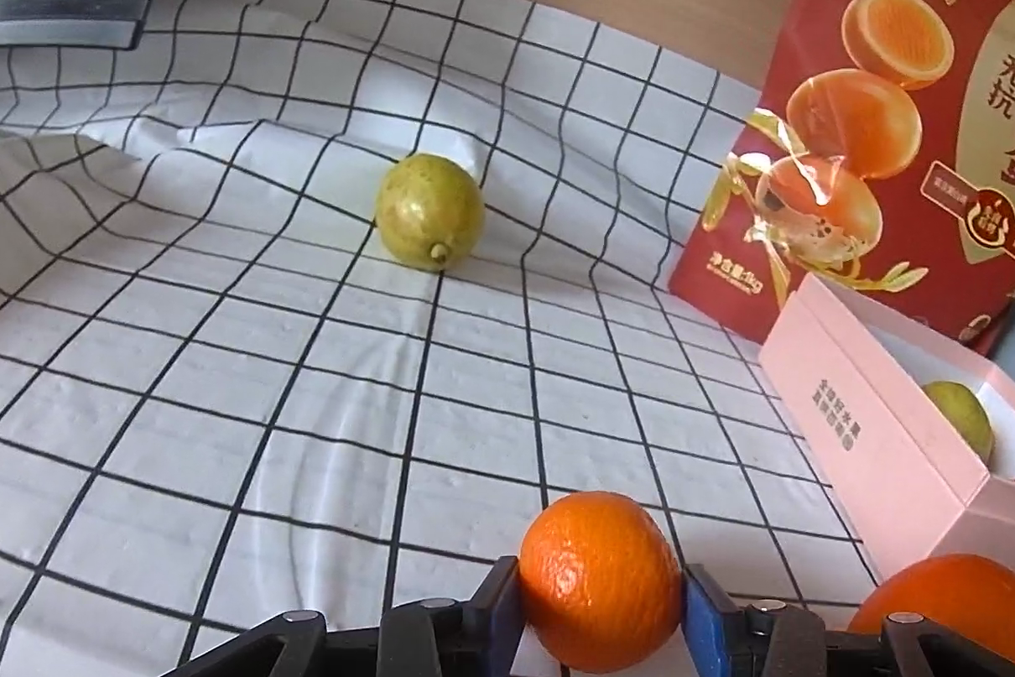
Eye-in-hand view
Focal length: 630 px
Of the two, the cloth at column 199, row 415 and the large orange at column 599, row 570, the one nearest the camera is the large orange.
